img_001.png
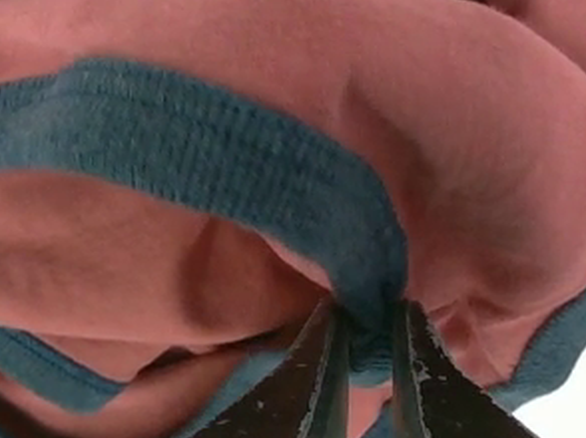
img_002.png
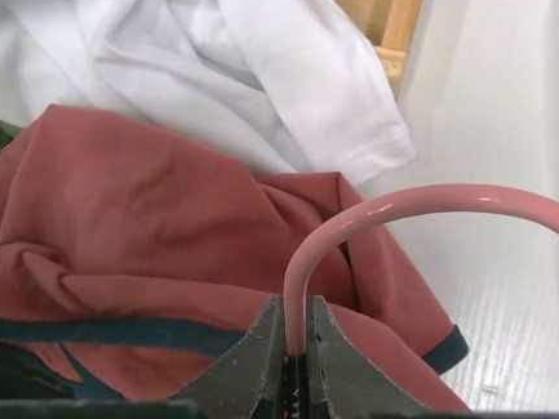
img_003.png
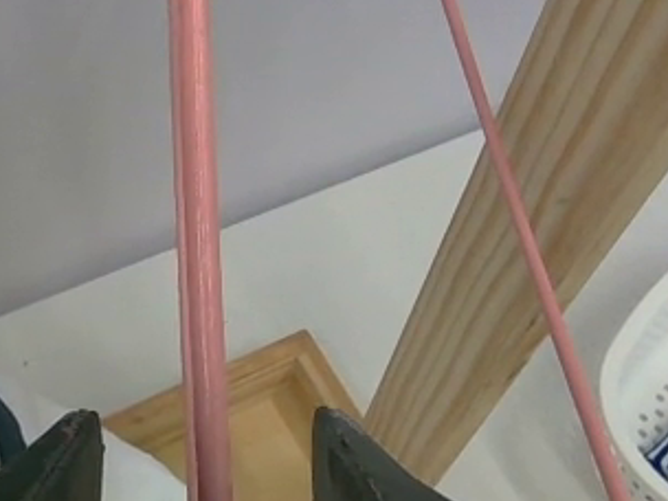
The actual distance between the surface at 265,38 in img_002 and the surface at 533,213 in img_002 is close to 9.1 inches.
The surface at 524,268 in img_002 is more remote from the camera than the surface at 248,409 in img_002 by 9.5 inches.
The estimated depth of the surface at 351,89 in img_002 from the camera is 11.6 inches.
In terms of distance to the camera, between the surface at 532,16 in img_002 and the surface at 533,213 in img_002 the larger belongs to the surface at 532,16 in img_002.
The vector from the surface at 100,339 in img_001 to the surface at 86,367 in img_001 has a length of 0.5 inches.
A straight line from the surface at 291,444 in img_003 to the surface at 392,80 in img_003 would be 10.9 inches long.
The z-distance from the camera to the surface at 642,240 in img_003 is 28.1 inches.
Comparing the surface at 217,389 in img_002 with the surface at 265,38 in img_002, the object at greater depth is the surface at 265,38 in img_002.
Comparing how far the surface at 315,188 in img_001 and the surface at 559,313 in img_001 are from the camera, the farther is the surface at 559,313 in img_001.
